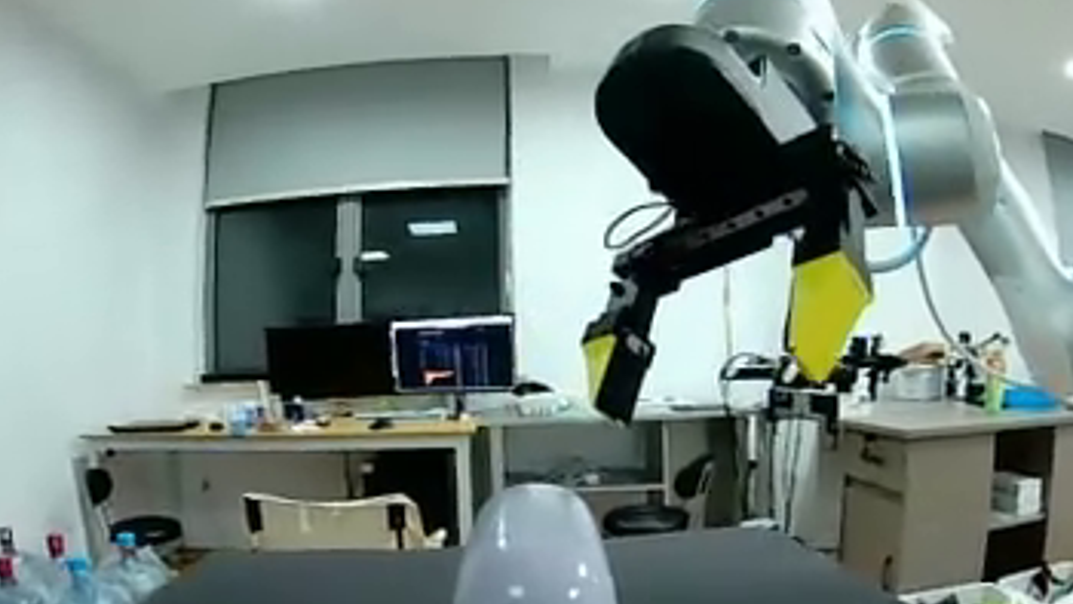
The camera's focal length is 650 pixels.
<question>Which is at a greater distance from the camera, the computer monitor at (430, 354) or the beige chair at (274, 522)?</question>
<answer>The computer monitor.</answer>
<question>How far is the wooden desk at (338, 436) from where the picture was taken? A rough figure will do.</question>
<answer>85 in.</answer>
